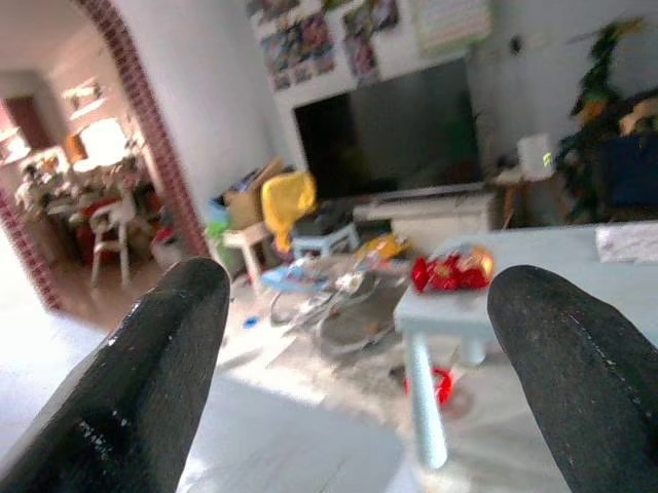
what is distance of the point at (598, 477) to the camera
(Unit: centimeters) It's roughly 7.1 cm from the lens.
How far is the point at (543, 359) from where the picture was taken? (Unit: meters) About 0.081 m.
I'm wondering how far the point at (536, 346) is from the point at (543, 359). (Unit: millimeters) Roughly 3 mm.
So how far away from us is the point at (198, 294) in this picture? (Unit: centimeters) About 8.2 cm.
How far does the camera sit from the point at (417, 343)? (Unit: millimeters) I'd say 971 mm.
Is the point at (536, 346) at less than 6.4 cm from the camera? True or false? false
